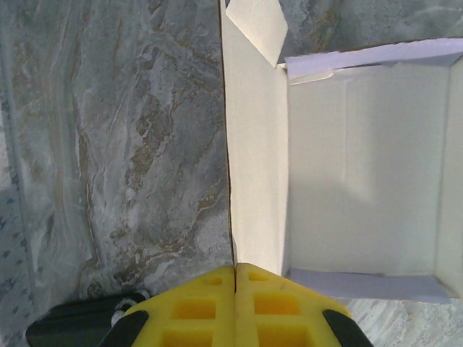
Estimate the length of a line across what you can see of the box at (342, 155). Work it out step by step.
Actual size ≈ 20.9 cm
Opposite edges: (342, 53), (342, 295)
Size in pixels = 295 − 53 = 242 px
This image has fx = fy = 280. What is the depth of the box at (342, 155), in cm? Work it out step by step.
Depth = focal length × actual size ÷ size in pixels = 280 × 20.9 ÷ 242 = 24.2 cm
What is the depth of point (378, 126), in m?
0.245
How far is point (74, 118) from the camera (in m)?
0.359
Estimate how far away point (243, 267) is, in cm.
8.8
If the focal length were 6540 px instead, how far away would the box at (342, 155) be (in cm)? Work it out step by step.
Depth = focal length × actual size ÷ size in pixels = 6540 × 20.9 ÷ 242 = 564.8 cm
